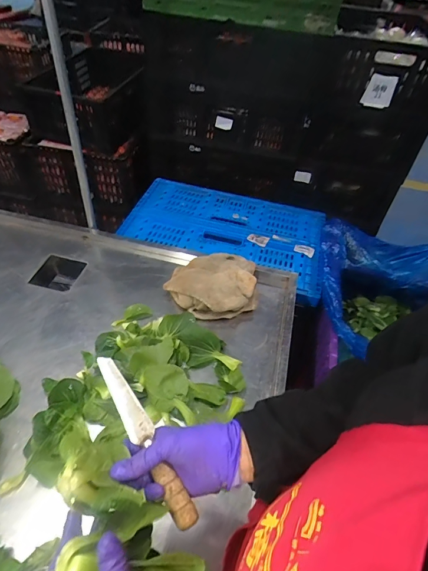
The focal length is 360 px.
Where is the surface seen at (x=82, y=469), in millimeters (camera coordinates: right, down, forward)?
(-124, 173, 336)

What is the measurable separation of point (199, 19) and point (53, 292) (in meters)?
0.876

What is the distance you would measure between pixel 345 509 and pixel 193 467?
180mm

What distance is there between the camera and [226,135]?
1324mm

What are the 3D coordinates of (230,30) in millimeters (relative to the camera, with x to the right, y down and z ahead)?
(49, -742, 1038)

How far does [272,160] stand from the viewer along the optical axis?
1.368 m

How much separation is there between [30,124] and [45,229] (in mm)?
888

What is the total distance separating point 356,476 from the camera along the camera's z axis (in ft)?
0.814

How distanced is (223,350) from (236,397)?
10.3cm

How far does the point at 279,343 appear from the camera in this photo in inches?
29.06

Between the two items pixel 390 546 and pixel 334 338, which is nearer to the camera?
pixel 390 546

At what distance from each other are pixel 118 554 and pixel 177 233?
0.839 m

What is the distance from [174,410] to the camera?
0.615 m

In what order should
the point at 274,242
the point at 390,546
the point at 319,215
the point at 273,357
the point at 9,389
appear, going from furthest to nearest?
the point at 319,215 > the point at 274,242 > the point at 273,357 > the point at 9,389 > the point at 390,546

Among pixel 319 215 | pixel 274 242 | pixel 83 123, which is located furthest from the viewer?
pixel 83 123

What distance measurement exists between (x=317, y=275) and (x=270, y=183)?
0.645 m

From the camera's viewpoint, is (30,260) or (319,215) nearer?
(30,260)

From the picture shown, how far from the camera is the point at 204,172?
1.452 m

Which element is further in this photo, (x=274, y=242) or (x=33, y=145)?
(x=33, y=145)

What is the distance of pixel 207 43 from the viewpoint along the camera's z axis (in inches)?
43.45

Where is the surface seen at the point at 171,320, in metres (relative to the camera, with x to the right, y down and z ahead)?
(-0.087, 0.071, 0.736)

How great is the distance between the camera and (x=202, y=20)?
1.026 metres

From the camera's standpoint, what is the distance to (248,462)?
374 mm
